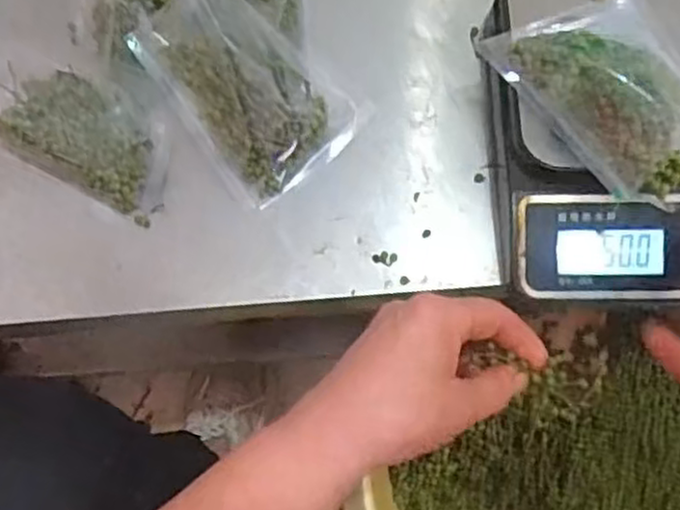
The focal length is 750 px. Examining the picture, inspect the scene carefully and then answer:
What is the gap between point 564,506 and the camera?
0.627 metres

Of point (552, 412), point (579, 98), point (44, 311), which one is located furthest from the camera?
point (552, 412)

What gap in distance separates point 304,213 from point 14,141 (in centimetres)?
18.8

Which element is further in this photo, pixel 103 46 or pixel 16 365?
pixel 16 365

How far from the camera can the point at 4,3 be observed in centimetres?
53.8

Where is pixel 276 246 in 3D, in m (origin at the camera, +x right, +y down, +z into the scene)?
(-0.039, -0.005, 0.464)

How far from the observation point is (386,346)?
0.348 meters

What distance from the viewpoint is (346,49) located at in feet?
1.681

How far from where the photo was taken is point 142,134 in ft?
1.534

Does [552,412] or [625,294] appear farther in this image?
[552,412]

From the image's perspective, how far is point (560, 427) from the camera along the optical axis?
0.640 meters

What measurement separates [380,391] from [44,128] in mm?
276

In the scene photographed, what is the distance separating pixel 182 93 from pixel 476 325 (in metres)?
0.234

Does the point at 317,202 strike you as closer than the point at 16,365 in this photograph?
Yes

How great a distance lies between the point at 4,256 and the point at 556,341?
457mm

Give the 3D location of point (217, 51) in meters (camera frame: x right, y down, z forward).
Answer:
(-0.075, -0.125, 0.461)

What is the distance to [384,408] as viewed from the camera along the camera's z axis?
1.092 feet

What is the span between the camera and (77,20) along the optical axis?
1.750ft

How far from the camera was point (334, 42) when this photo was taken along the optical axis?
20.26 inches

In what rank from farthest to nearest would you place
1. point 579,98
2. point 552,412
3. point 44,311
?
point 552,412
point 44,311
point 579,98

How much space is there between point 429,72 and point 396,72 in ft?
0.074

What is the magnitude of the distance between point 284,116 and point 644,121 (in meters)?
0.206

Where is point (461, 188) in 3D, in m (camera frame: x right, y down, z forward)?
(0.077, -0.042, 0.476)
